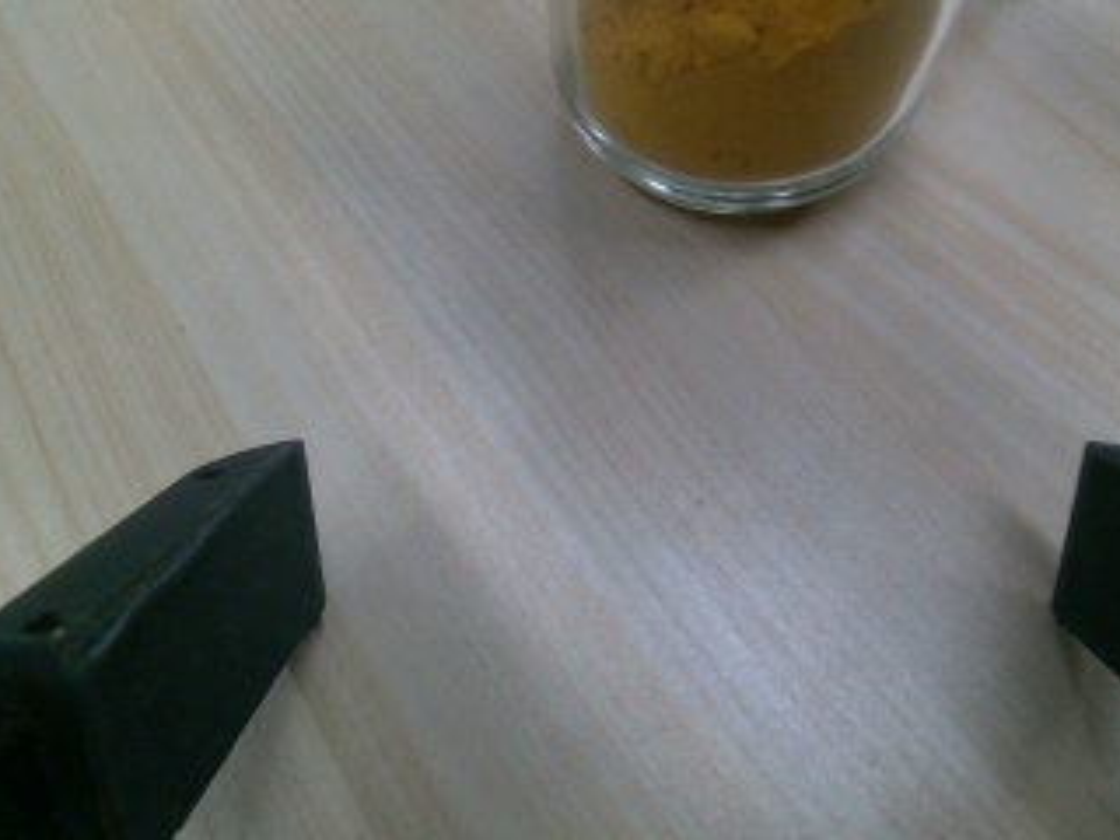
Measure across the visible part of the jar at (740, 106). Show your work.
Real size ≈ 7.5 cm
Edges: (568, 106), (911, 106)
Size in pixels = 911 − 568 = 343 px
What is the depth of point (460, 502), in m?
0.145
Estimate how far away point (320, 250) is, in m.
0.169
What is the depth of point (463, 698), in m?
0.130
